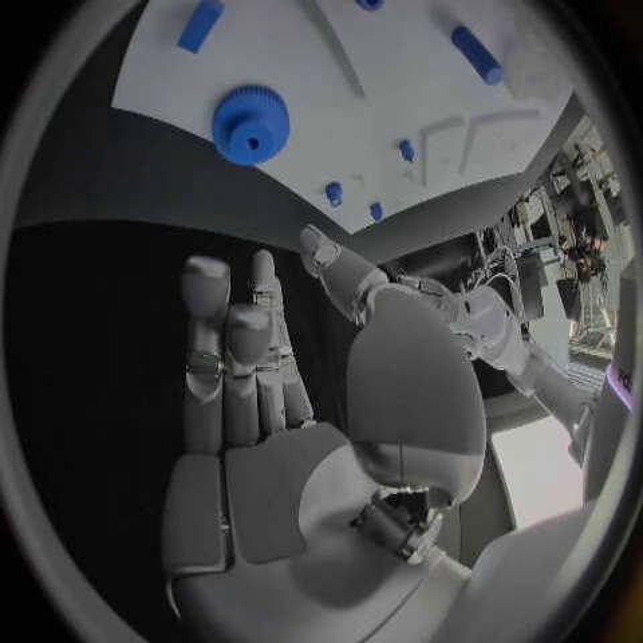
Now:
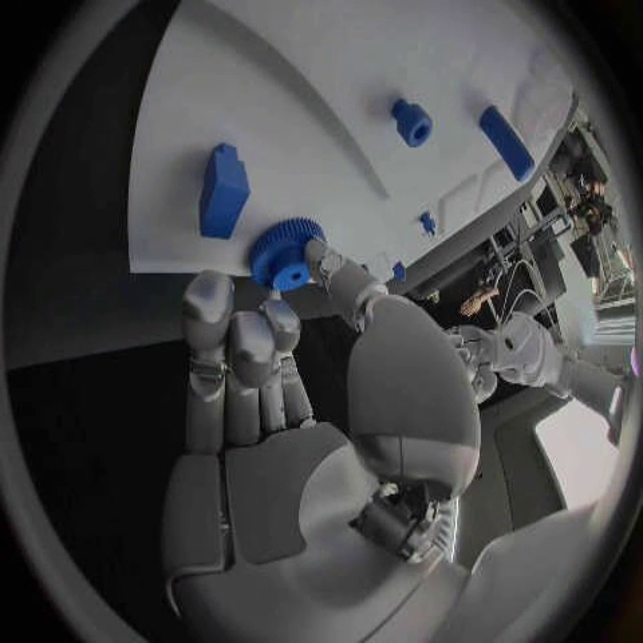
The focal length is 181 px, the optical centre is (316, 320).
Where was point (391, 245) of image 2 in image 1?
[369, 172]
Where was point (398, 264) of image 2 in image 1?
[376, 204]
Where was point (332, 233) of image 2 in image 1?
[298, 119]
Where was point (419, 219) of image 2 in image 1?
[398, 145]
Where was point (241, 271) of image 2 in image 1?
[207, 134]
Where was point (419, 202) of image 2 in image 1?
[399, 123]
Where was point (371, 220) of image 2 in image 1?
[345, 120]
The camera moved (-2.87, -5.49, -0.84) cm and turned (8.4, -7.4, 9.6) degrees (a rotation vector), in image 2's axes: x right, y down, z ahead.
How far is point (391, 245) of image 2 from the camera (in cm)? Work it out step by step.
Same point in image 1: (369, 172)
Lens distortion: too large to triangulate
Depth ≈ 21.2 cm
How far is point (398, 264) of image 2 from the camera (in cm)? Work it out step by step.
Same point in image 1: (376, 204)
Lens distortion: too large to triangulate
Depth ≈ 27.8 cm
